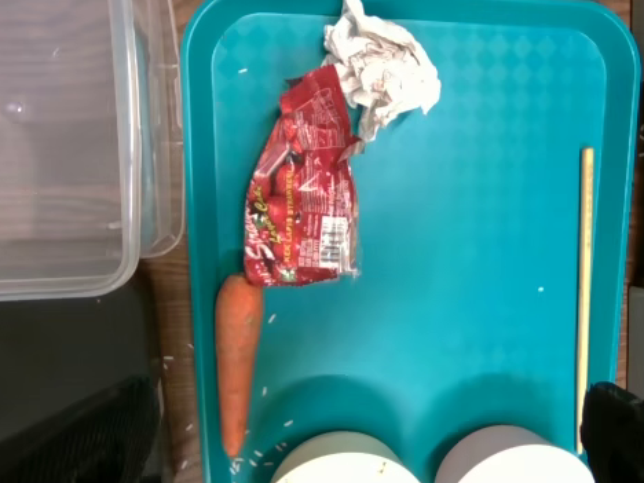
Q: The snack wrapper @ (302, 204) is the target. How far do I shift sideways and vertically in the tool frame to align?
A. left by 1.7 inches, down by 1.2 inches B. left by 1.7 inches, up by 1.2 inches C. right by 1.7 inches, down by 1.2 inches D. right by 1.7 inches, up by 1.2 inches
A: A. left by 1.7 inches, down by 1.2 inches
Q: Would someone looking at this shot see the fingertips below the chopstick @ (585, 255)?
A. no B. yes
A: B. yes
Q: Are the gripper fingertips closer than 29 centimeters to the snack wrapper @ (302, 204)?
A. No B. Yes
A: B. Yes
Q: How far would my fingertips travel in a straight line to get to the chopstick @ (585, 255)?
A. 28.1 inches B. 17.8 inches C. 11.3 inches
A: C. 11.3 inches
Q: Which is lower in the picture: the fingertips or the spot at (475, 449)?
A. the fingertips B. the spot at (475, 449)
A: B. the spot at (475, 449)
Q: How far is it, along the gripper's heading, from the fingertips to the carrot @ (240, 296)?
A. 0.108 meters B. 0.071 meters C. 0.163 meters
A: C. 0.163 meters
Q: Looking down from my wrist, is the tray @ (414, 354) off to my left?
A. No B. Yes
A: A. No
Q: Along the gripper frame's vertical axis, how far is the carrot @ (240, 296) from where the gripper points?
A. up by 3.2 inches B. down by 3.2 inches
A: B. down by 3.2 inches
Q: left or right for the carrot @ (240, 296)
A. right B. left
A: B. left
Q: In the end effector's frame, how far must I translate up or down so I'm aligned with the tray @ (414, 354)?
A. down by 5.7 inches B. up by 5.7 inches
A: A. down by 5.7 inches
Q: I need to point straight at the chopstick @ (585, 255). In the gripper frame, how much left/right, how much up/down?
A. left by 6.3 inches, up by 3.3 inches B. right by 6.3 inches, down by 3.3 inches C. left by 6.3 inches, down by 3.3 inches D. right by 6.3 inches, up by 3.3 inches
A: B. right by 6.3 inches, down by 3.3 inches
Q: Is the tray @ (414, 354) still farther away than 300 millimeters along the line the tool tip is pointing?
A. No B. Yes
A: A. No
